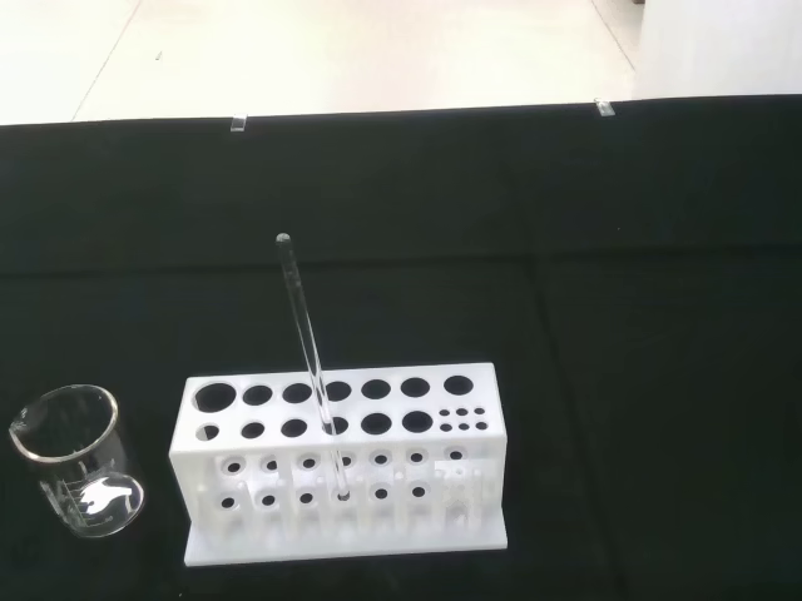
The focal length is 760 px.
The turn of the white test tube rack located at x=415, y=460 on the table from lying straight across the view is 1 deg.
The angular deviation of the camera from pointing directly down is 50 deg.
